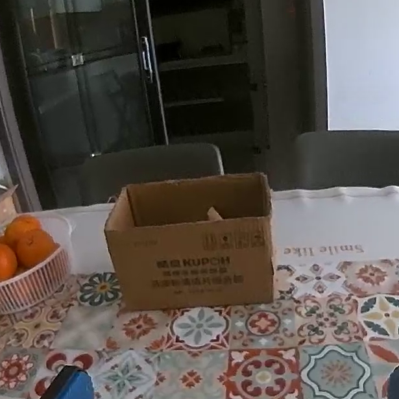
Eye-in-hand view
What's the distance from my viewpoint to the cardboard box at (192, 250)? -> Looks like 54.5 centimetres.
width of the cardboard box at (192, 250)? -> I'd estimate 22.9 centimetres.
